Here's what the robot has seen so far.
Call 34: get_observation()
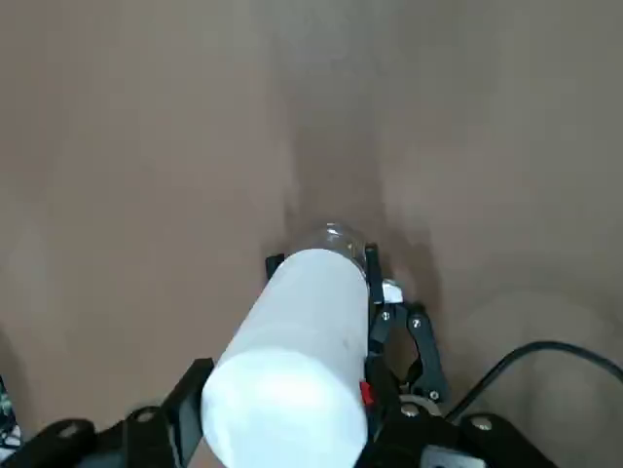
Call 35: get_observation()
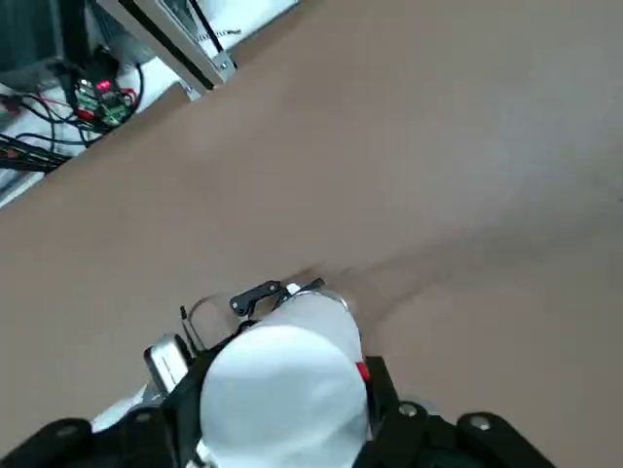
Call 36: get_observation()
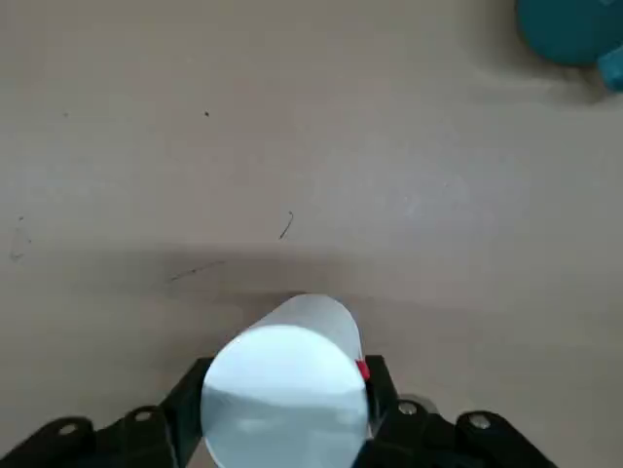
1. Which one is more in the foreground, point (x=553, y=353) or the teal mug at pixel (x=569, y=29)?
the teal mug at pixel (x=569, y=29)
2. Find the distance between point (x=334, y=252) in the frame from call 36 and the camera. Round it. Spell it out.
ten inches
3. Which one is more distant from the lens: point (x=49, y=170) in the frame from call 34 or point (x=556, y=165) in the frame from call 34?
point (x=49, y=170) in the frame from call 34
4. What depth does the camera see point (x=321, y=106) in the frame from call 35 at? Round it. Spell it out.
nineteen inches
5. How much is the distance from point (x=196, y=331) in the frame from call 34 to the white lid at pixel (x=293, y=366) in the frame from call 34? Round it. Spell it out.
nine inches
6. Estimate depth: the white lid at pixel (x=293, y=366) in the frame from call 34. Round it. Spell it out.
five inches
